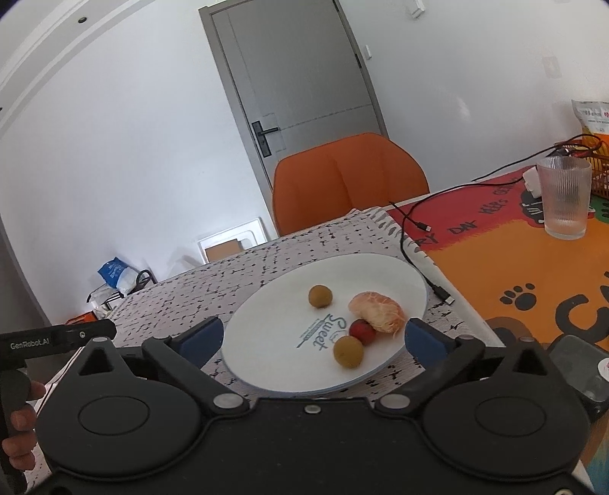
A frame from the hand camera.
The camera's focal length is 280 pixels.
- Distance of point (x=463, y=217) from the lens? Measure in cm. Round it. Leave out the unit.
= 44
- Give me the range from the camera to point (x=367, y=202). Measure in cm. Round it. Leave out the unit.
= 87
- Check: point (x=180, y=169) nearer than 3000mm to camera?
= Yes.
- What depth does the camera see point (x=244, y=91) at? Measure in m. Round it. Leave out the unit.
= 1.53
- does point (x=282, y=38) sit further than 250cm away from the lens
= No.
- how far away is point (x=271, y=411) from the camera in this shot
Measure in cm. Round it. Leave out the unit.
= 5
